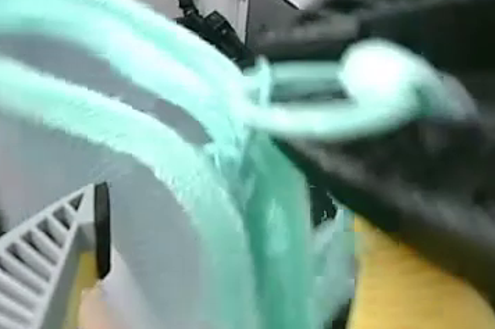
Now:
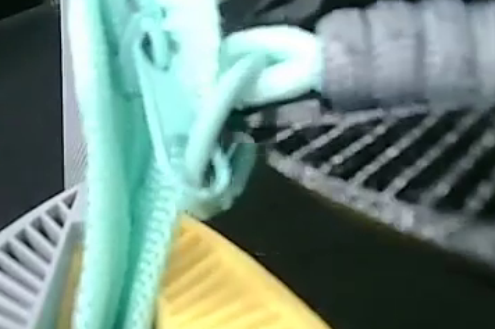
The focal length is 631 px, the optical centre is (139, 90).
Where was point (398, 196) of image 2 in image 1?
on the gripper
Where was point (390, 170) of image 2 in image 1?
on the gripper
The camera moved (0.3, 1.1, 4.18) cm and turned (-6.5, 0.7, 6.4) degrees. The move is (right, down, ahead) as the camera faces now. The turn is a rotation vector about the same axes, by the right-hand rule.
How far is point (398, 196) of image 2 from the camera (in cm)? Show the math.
In image 1: it moves with the camera, so can't triangulate
Depth ≈ 7.3 cm
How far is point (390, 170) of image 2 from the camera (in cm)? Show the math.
In image 1: it moves with the camera, so can't triangulate
Depth ≈ 7.5 cm
